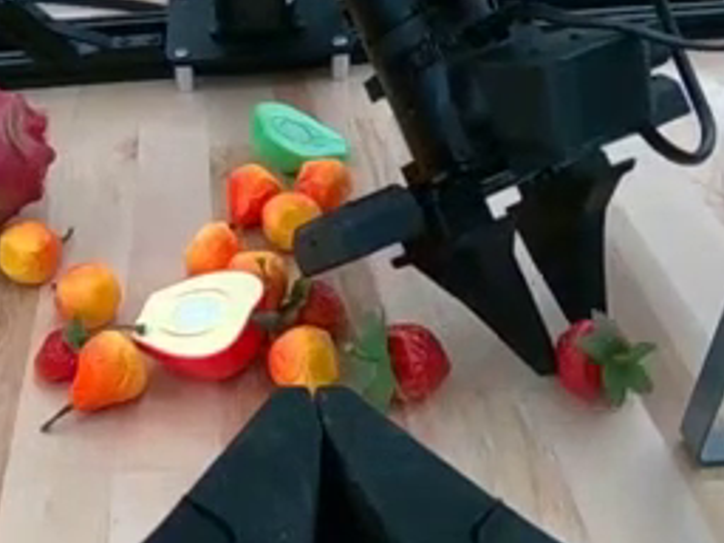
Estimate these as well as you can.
Question: Point (581, 165) — depth?
Answer: It's roughly 15.6 inches from the lens.

Question: Estimate the true distance between point (578, 123) and point (176, 335).
Answer: Just about 7.1 inches.

Question: What's the straight distance from point (304, 496) over to point (569, 120)?
Answer: My estimate is 11.0 inches.

Question: From this vantage point, how far off is point (569, 120)?
Answer: 13.2 inches or so.

